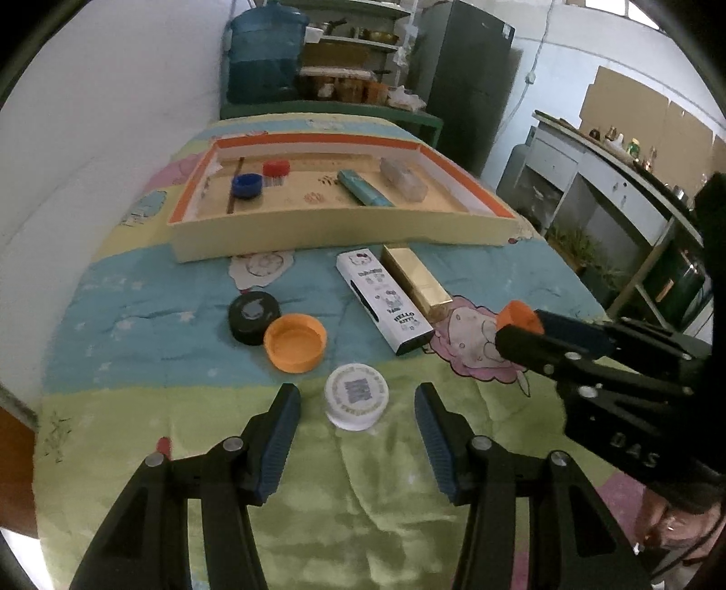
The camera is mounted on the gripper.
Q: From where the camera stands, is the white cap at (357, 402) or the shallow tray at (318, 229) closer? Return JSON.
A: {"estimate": "white cap"}
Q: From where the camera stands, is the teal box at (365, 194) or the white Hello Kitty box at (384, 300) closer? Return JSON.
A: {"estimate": "white Hello Kitty box"}
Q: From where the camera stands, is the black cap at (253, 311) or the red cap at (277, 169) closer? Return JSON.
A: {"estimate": "black cap"}
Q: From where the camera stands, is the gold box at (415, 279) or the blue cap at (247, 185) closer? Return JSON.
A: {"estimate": "gold box"}
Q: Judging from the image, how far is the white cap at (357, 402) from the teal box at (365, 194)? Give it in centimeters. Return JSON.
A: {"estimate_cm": 19.4}
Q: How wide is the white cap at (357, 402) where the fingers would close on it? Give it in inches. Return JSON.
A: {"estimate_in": 1.1}
